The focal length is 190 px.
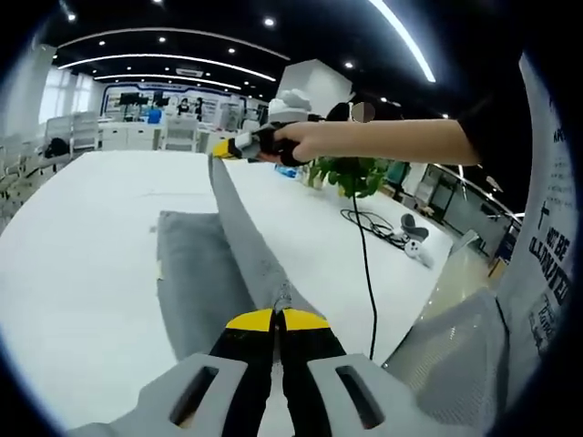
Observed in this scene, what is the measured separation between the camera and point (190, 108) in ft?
16.056

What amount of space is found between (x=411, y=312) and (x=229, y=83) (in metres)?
6.993

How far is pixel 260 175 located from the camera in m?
0.899

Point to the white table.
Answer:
(73,264)

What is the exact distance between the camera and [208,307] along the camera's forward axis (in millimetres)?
224

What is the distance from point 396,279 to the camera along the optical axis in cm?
42.5

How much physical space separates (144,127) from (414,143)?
2.834 m

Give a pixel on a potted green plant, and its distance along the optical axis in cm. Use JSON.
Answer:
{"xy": [348, 175], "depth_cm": 73.6}

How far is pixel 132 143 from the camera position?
1.788 meters

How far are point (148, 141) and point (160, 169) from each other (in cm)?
205.7

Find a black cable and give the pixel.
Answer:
(366,266)

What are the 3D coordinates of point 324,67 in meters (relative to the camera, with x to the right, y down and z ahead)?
(0.756, -2.952, 2.784)

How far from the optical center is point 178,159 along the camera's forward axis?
0.782 metres

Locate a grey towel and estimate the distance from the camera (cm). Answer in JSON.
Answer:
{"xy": [205, 273], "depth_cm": 27.5}

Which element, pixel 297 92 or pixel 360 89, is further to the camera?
pixel 360 89

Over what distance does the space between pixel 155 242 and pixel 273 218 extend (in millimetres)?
316

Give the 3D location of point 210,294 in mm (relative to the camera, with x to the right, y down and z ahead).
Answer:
(-105, 103, 245)

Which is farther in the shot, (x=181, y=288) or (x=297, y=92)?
(x=297, y=92)

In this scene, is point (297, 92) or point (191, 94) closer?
point (297, 92)

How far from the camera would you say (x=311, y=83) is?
2838 mm

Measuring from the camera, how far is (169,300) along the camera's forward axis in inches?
8.15
